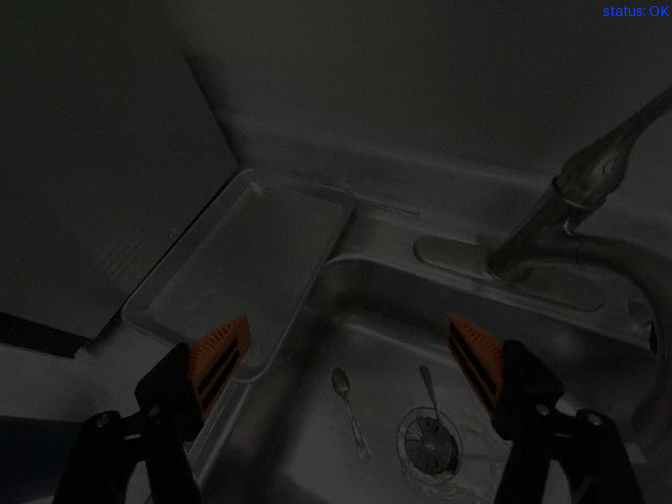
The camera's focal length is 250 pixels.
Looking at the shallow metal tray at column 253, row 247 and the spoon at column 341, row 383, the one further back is the spoon.
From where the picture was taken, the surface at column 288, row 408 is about 46 cm away.
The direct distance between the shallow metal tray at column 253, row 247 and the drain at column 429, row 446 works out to 48 cm.
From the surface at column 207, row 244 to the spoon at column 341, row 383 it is 36 cm.
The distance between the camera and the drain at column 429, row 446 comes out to 46 cm.
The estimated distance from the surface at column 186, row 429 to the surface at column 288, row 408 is 39 cm.
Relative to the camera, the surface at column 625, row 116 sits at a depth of 26 cm.
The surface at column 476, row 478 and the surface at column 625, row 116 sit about 56 cm from each other.
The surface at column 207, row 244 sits 43 cm from the camera.
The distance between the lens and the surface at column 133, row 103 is 29 cm.
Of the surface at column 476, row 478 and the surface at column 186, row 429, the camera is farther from the surface at column 476, row 478.
